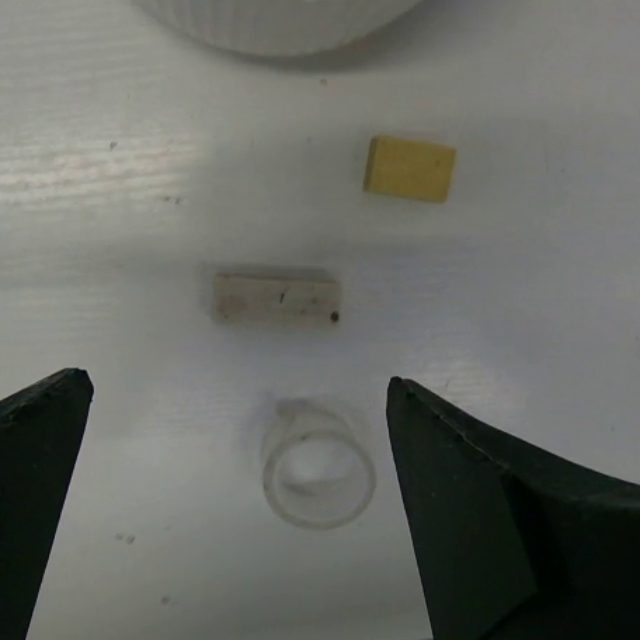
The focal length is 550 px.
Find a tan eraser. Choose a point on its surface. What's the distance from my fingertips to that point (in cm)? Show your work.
Where the fingertips would meet: at (234, 386), depth ~ 14.9 cm
Tan eraser: at (404, 169), depth ~ 21.8 cm
Forward = object depth - fingertip depth = 21.8 - 14.9 = 6.9 cm
Right of the fingertips ~ 6.5 cm
Down from the fingertips ~ -7.9 cm
Total distance = sqrt(forward**2 + right**2 + down**2) = sqrt(6.9**2 + 6.5**2 + (-7.9)**2) = 12.3 cm
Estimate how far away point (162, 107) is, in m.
0.216
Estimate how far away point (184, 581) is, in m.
0.272
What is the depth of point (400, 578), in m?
0.281
